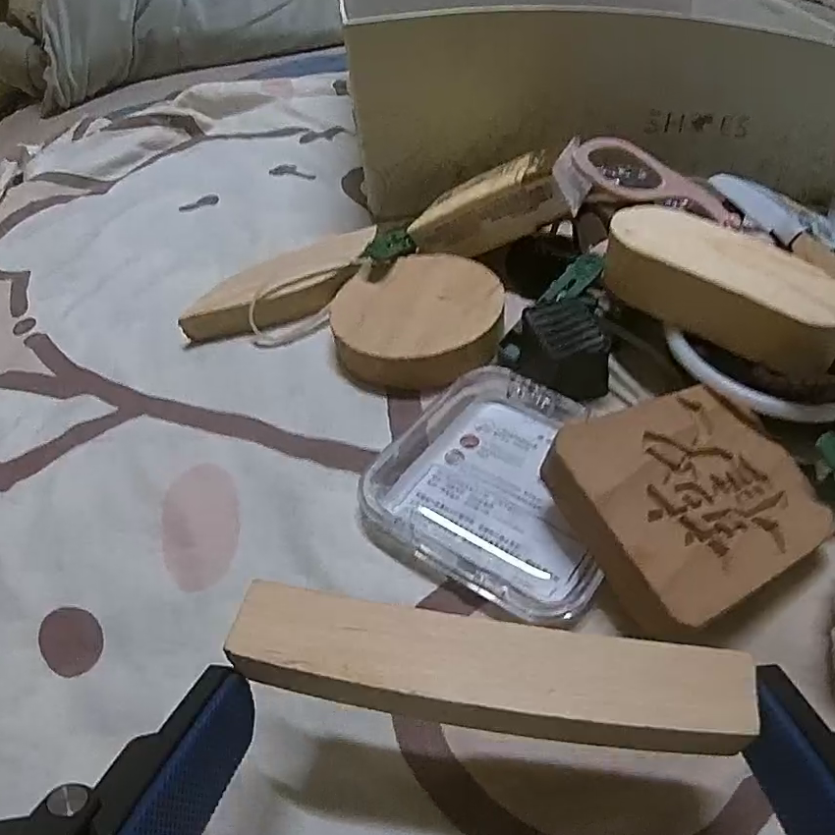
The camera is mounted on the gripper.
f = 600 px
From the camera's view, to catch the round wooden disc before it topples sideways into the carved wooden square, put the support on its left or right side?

Right.

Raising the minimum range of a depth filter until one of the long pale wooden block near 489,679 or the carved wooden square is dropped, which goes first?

The long pale wooden block.

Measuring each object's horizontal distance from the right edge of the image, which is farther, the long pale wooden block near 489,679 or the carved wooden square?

The long pale wooden block.

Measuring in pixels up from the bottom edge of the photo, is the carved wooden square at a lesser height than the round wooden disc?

Yes.

